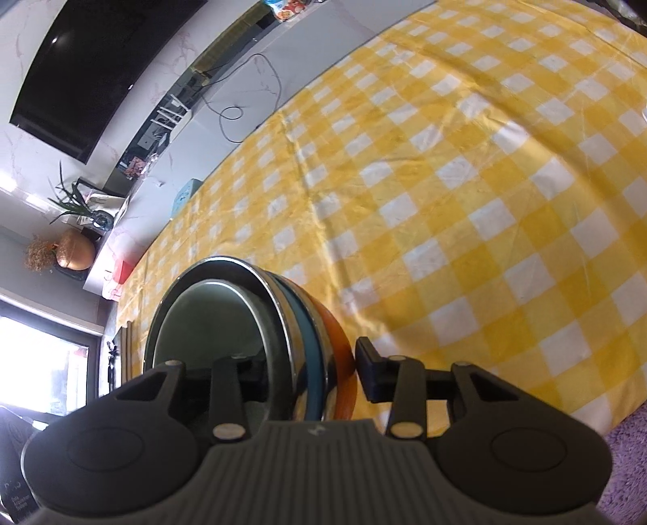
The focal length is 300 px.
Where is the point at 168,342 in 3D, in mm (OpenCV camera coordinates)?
(-88, 41, 158)

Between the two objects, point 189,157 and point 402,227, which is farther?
point 189,157

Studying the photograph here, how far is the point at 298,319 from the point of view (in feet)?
0.402

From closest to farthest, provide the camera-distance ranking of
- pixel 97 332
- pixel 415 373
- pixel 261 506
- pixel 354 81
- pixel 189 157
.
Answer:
1. pixel 261 506
2. pixel 415 373
3. pixel 354 81
4. pixel 189 157
5. pixel 97 332

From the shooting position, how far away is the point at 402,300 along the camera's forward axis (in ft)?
0.739

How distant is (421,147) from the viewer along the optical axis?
26.3 cm

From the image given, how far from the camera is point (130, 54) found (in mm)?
992

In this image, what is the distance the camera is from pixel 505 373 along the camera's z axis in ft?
0.525

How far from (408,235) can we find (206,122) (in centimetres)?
144.3

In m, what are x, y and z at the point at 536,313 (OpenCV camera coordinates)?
(0.142, 0.027, 0.159)

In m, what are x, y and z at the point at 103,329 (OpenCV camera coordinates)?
(-1.853, 0.494, 2.102)

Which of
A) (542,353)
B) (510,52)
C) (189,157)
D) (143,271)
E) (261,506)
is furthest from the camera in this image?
(189,157)

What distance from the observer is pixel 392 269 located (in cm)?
24.0

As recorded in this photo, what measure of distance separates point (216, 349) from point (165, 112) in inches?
67.99

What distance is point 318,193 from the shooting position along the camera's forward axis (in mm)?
328

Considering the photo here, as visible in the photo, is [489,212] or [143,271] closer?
[489,212]

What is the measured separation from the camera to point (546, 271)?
163 millimetres

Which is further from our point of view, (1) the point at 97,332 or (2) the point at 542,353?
(1) the point at 97,332

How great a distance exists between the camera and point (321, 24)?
1.047 m

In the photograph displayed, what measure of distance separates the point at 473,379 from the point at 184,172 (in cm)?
173.1

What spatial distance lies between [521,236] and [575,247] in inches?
1.72

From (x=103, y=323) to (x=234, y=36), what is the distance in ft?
7.904

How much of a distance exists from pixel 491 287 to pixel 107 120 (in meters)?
1.873
